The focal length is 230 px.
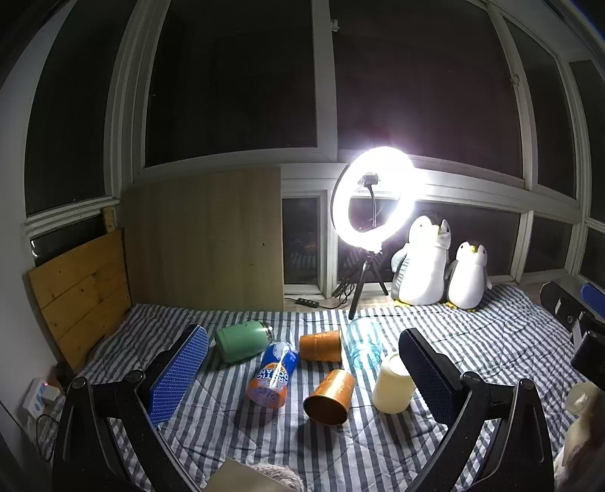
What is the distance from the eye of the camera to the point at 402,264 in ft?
2.291

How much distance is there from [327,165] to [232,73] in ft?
1.470

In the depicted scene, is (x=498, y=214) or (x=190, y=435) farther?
(x=498, y=214)

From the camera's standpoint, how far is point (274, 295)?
65.1 cm

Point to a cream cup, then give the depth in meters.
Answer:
[393,384], 0.308 meters

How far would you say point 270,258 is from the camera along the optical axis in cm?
63.9

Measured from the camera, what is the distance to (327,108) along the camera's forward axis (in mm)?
574

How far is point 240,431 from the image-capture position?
0.968 ft

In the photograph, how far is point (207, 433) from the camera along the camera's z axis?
0.279 metres

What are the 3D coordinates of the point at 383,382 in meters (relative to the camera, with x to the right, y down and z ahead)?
(0.131, 0.202, 0.322)

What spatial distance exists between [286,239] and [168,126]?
1.900 feet

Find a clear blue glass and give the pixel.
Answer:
(363, 347)

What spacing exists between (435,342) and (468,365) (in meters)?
0.114

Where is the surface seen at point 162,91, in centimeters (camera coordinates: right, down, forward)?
(-50.0, -59.2, 55.4)

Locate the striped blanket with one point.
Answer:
(472, 359)

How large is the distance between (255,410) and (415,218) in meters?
0.685

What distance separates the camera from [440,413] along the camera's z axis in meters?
0.061

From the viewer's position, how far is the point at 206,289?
65.3cm

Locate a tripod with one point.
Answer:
(372, 200)

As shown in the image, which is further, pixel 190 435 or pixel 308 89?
pixel 308 89

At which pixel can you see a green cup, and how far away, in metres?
(242,340), 0.453 metres

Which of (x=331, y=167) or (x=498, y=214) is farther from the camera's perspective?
(x=498, y=214)
